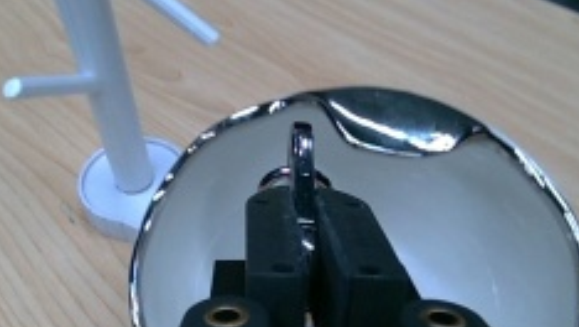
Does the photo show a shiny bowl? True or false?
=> True
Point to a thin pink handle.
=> No thin pink handle visible
